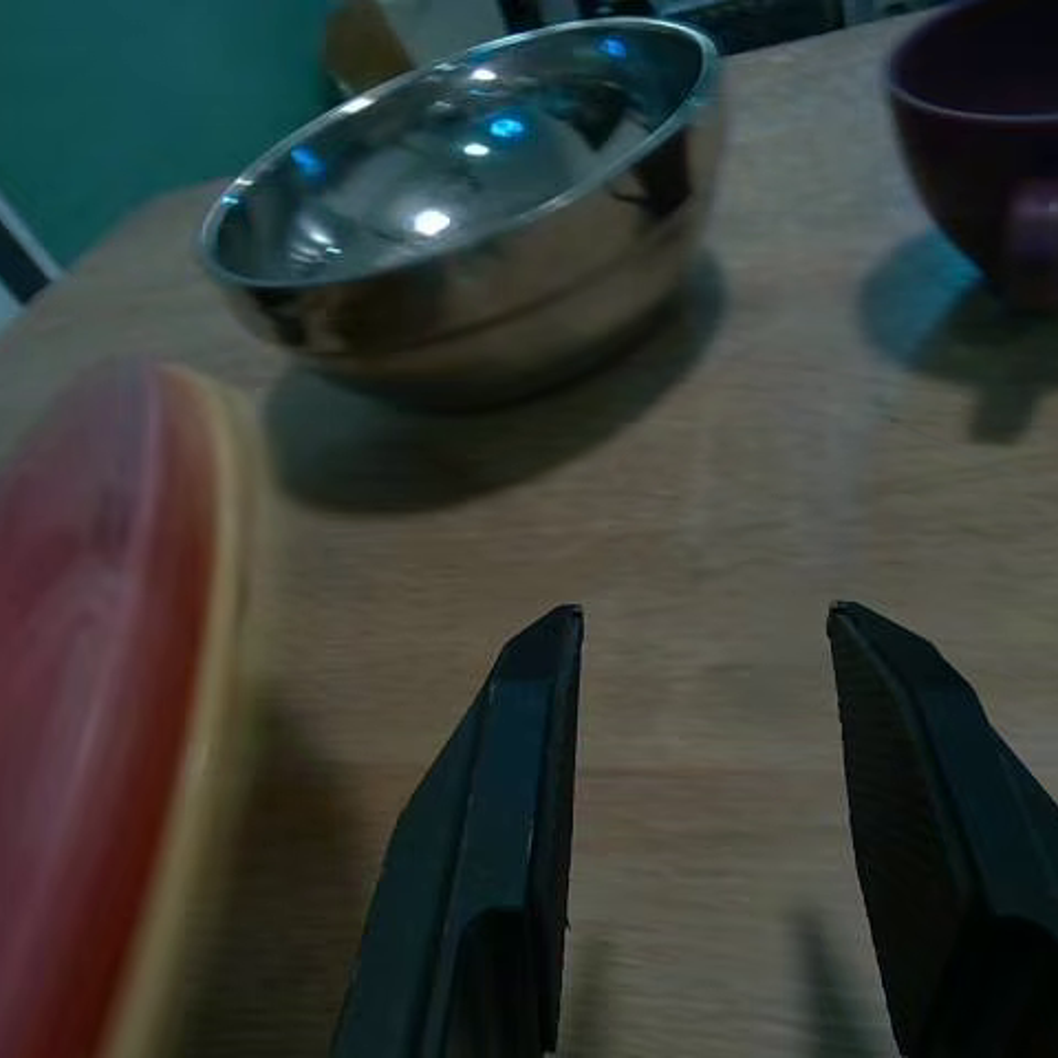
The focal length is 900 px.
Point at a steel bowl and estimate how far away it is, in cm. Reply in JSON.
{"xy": [468, 197], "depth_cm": 33.9}
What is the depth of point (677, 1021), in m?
0.151
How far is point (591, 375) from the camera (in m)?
0.295
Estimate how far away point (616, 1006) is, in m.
0.156
